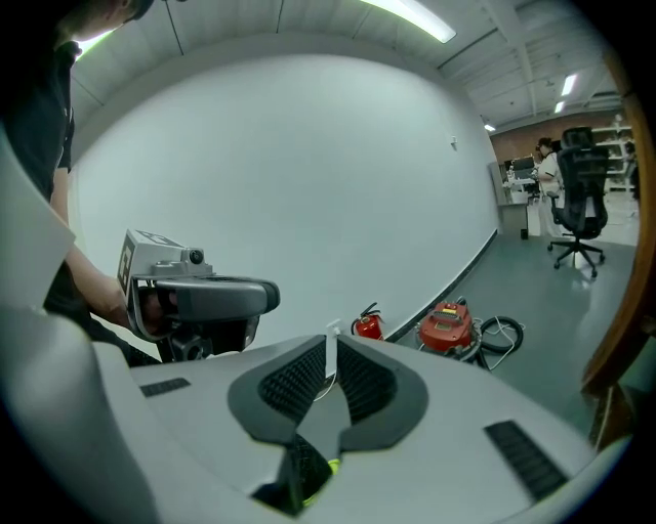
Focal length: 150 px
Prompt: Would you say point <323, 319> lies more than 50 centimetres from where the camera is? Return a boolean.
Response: true

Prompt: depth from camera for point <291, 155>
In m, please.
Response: Approximately 0.672 metres.

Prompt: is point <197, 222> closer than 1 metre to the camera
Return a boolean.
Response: true

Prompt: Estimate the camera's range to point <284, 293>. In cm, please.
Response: It's about 73.7 centimetres away.

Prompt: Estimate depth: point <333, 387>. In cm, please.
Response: Around 84.6 centimetres.

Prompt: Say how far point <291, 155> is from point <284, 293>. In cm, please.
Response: Around 69.6 centimetres.

